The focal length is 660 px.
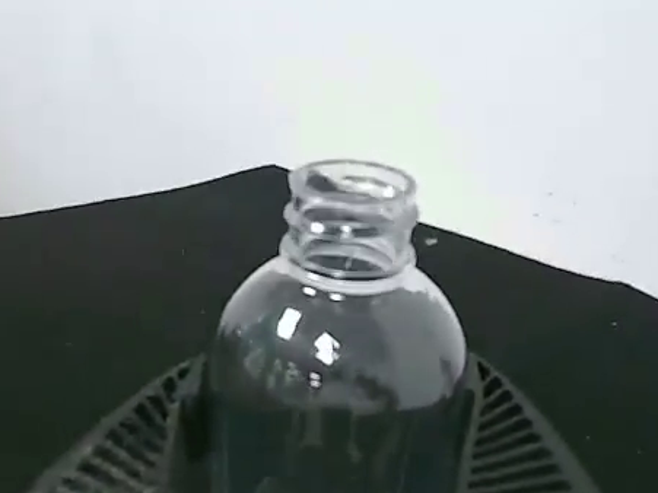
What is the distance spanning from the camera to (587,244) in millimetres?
430

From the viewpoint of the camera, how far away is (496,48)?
1.398ft

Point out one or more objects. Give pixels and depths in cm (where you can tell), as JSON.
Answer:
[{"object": "plain white wall", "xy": [270, 35], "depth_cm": 52.9}, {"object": "uncapped bottle", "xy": [337, 311]}]

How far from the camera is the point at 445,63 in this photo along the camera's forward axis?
1.473 ft

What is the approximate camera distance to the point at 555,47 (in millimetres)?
406

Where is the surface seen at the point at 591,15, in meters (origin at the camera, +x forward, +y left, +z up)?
(0.390, -0.149, 0.131)

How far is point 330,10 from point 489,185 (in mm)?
171

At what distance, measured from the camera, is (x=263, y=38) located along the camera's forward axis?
1.756 ft

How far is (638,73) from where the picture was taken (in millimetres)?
387

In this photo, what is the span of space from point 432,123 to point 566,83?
93mm

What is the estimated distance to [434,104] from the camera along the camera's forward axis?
464mm

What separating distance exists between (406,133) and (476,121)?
56 mm

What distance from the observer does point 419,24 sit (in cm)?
44.9

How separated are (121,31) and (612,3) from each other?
1.469ft

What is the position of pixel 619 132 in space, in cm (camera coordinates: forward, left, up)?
(40.0, -16.9, 6.7)
